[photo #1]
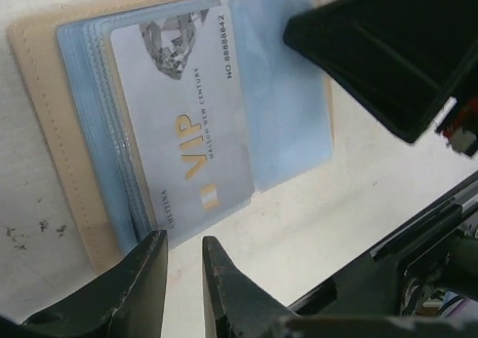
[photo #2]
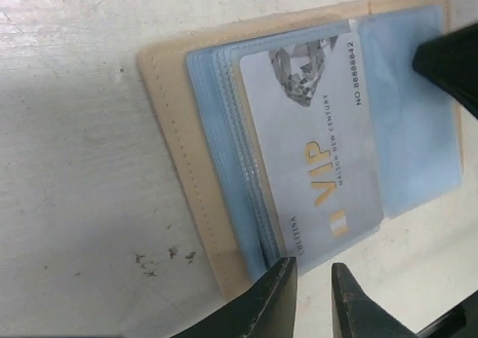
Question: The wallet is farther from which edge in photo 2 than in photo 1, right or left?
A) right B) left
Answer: B

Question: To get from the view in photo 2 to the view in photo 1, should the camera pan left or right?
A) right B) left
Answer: A

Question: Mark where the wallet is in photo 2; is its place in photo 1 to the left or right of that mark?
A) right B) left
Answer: B

